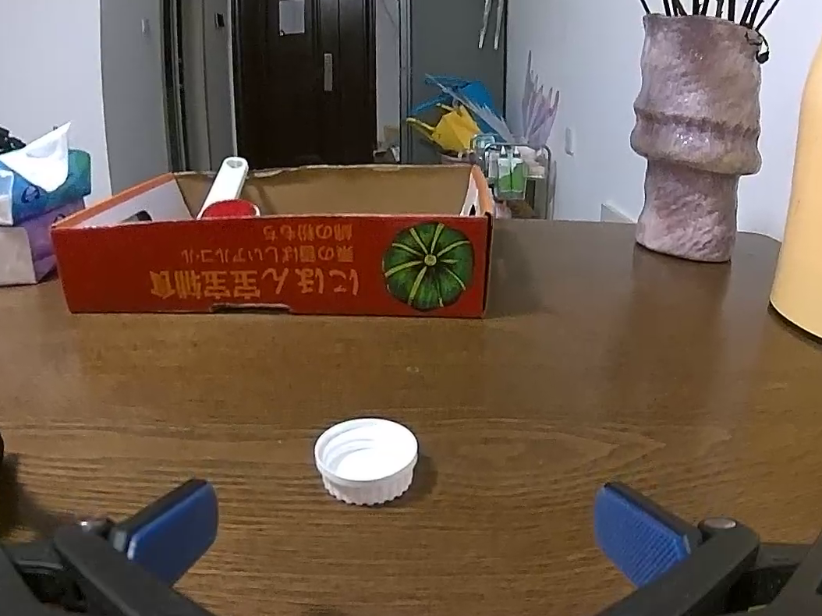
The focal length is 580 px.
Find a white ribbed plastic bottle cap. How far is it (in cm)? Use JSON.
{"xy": [365, 460], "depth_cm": 22.8}
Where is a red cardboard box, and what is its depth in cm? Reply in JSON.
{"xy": [338, 238], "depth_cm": 36.4}
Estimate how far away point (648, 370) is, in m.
0.321
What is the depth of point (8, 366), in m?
0.326
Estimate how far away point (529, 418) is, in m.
0.279
